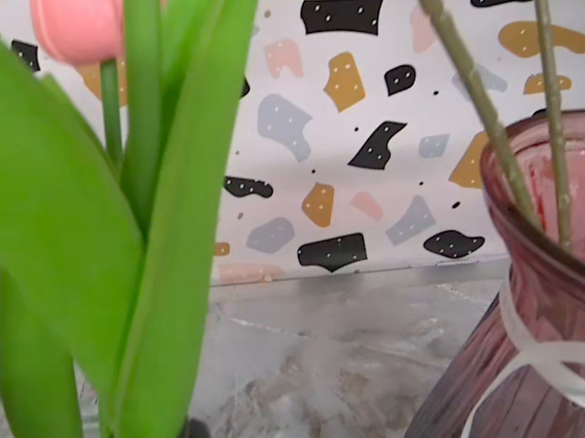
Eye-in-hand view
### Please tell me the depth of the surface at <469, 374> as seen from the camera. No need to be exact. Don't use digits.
Two hundred forty-three millimetres.

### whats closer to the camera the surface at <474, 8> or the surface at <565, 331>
The surface at <565, 331>.

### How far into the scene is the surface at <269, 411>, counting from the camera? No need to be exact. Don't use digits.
Three hundred sixty-three millimetres.

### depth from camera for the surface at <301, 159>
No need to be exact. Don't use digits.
Three hundred ninety-five millimetres.

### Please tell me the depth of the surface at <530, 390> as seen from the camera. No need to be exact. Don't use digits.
Two hundred four millimetres.

